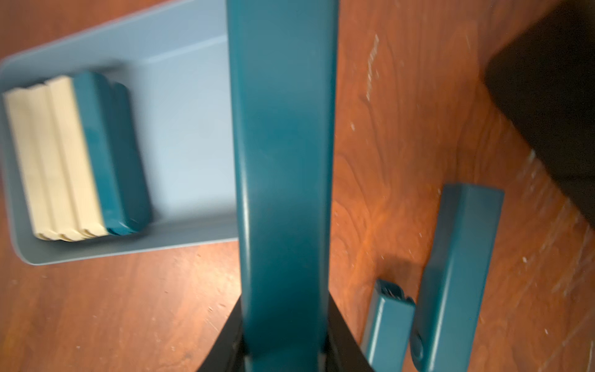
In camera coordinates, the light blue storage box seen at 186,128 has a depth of 21.4 cm.
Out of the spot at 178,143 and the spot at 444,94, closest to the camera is the spot at 444,94.
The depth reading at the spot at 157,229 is 22.0 cm.
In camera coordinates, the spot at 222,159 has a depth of 20.9 cm.
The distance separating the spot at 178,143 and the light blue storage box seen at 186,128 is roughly 1.7 cm.
